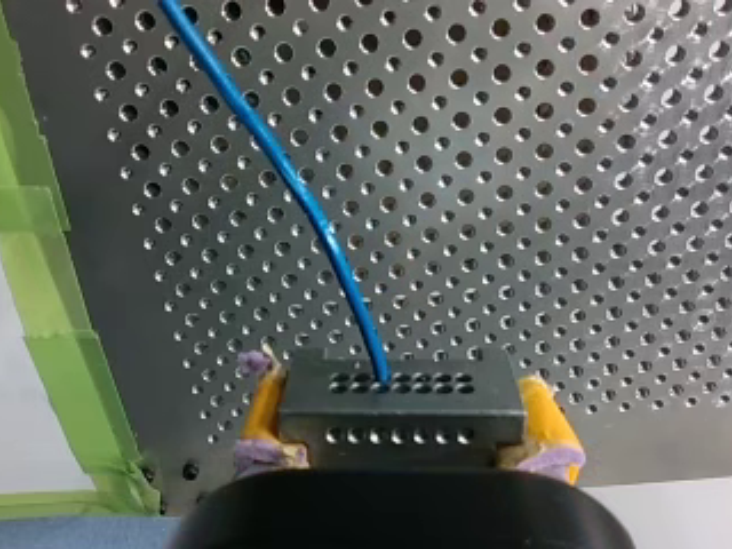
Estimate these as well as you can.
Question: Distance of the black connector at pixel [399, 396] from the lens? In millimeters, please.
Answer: 125 mm

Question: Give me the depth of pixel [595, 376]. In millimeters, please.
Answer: 410 mm

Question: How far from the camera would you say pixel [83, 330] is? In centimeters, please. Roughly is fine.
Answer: 41 cm

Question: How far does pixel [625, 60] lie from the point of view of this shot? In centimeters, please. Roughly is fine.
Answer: 32 cm

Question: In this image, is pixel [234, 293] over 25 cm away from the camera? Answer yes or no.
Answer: Yes

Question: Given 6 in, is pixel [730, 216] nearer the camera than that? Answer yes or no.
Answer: No

